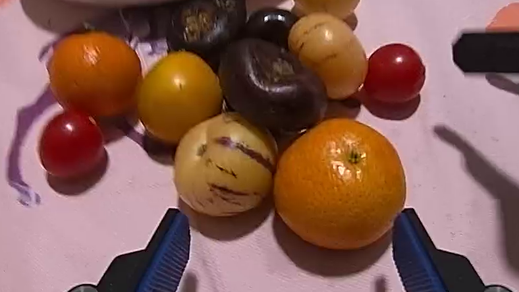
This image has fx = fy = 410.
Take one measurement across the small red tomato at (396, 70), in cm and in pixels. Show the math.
Real size ≈ 3.0 cm
Edges: (389, 103), (402, 44)
Apparent size = sqrt((402 - 389)^2 + (103 - 44)^2) = 60 px
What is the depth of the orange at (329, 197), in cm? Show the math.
Real size ≈ 4.4 cm
Edges: (295, 232), (387, 140)
Apparent size = sqrt((387 - 295)^2 + (232 - 140)^2) = 130 px
Depth = focal length * real size / apparent size = 410 * 4.4 / 130 = 13.9 cm
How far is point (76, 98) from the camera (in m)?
0.160
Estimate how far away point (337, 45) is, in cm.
17.1
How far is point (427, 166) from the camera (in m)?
0.174
